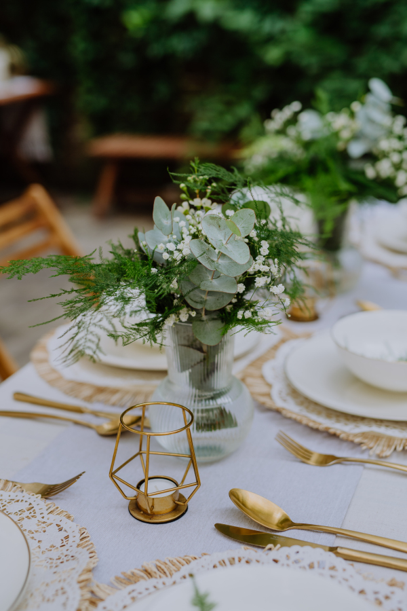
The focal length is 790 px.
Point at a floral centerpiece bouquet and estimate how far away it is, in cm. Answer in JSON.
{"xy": [335, 155], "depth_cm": 145.2}
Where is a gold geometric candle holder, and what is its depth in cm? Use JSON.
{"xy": [156, 488], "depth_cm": 98.4}
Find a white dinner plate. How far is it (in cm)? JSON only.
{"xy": [156, 355], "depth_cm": 126.7}
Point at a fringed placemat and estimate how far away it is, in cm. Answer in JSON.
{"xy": [108, 375], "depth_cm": 123.4}
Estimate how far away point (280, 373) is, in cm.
122.4
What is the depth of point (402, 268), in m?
1.625
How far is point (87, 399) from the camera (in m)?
1.182
